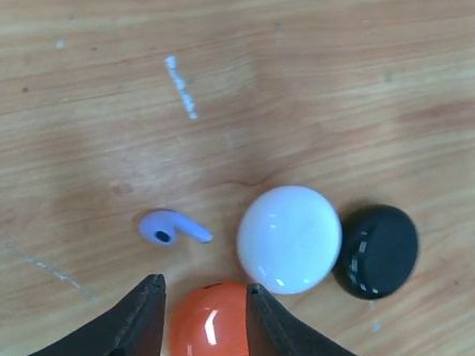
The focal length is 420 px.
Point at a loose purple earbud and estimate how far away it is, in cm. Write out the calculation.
Pixel: (173, 229)
Edge pixels: (139, 227), (203, 227)
Size in pixels = 203 - 139 = 64 px
Real size ~ 2.8 cm
Distance = focal length * real size / size in pixels = 420 * 2.8 / 64 = 18.4 cm
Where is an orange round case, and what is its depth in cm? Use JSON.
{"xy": [214, 346], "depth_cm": 17.7}
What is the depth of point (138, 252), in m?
0.176
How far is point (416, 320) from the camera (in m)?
0.251
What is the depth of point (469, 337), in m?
0.274
